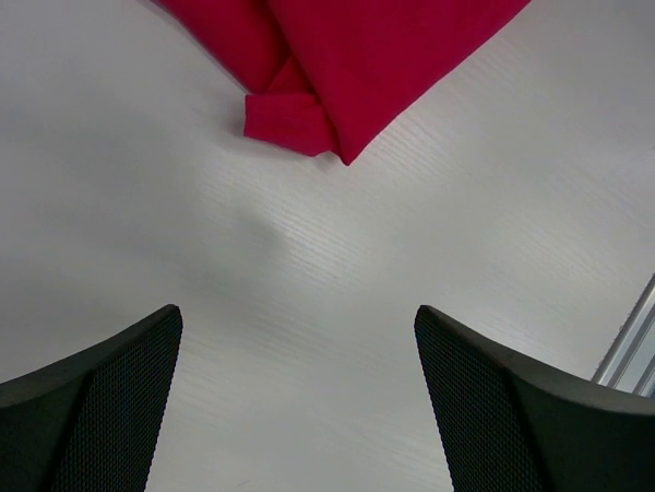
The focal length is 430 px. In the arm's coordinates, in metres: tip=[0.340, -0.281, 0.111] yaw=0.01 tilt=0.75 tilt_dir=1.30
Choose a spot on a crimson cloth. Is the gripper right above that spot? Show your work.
Crimson cloth: pixel (331, 70)
Spot straight below the gripper: (256, 270)
Error right in the picture ~ 0.032 m
Error up in the picture ~ 0.100 m
Picture right, in the arm's axes = (cos(yaw), sin(yaw)) = (cos(0.01), sin(0.01)) = (1.000, 0.010)
Picture up, in the arm's axes = (-sin(yaw), cos(yaw)) = (-0.010, 1.000)
Move = error right * picture right + error up * picture up = 0.032 * (1.000, 0.010) + 0.100 * (-0.010, 1.000) = (0.031, 0.100) m
New position = tip + move = (0.340, -0.281) + (0.031, 0.100) = (0.371, -0.181) m
Distance to move = sqrt(0.031**2 + 0.100**2) = 0.105 m
Lined up (within 0.02 m)? 0.105 >= 0.02, so no
